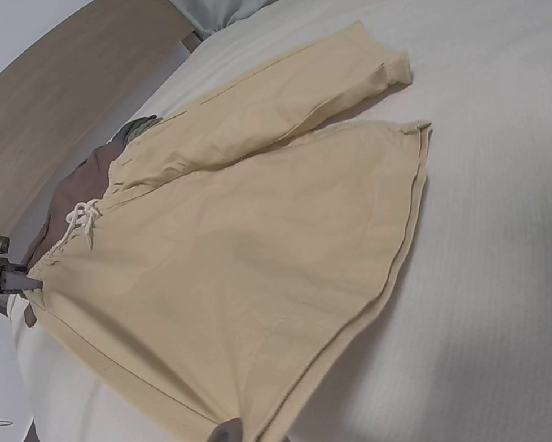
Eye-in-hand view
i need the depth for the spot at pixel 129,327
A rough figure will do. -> Around 19 cm.
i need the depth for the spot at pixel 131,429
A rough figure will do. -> Around 16 cm.
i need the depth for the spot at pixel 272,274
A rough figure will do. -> Around 16 cm.
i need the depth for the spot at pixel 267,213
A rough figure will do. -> Around 21 cm.
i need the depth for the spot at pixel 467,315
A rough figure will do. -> Around 11 cm.
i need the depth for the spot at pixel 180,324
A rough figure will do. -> Around 17 cm.
